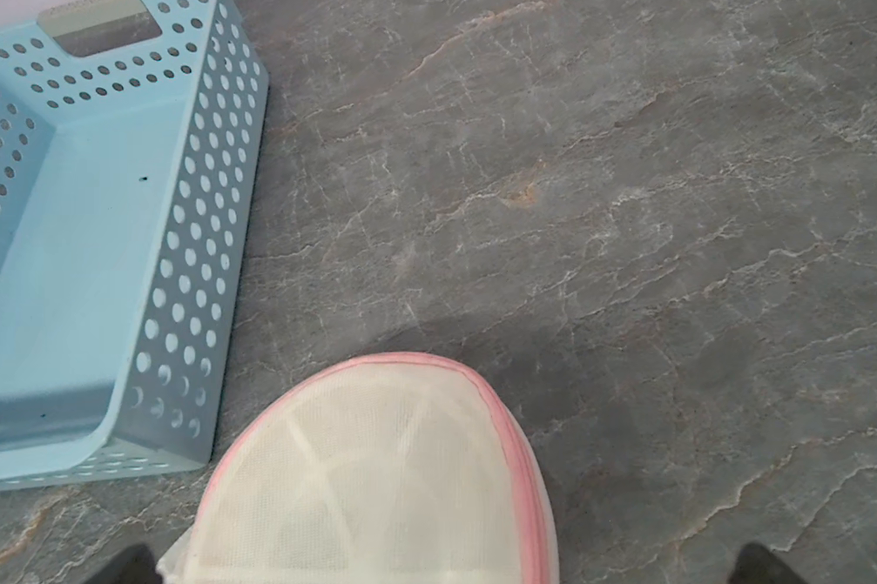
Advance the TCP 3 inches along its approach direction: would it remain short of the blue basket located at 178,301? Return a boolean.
True

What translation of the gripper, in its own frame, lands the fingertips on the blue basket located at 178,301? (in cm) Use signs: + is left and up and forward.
(13.1, -6.3, 18.5)

